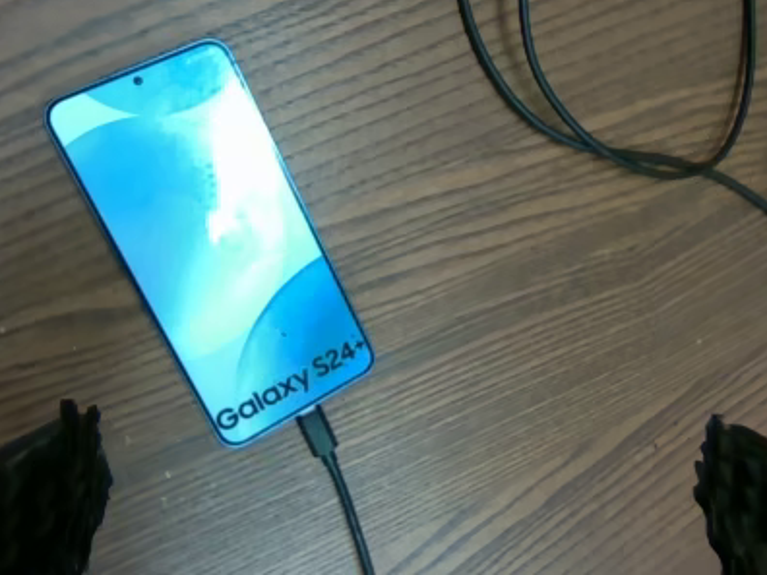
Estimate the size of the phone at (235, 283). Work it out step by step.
Physical size ≈ 15.6 cm
Edge pixels: (129, 71), (300, 412)
Apparent size = √((300 - 129)² + (412 - 71)²) = 381 px
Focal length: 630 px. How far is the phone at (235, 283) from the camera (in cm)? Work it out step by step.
Depth = focal length · physical size / apparent size = 630 · 15.6 / 381 = 25.8 cm
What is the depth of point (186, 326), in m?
0.256
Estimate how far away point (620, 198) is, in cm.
33.7
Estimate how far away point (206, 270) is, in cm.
25.7
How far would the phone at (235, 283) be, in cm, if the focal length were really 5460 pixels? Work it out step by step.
Depth = focal length · physical size / apparent size = 5460 · 15.6 / 381 = 223.6 cm
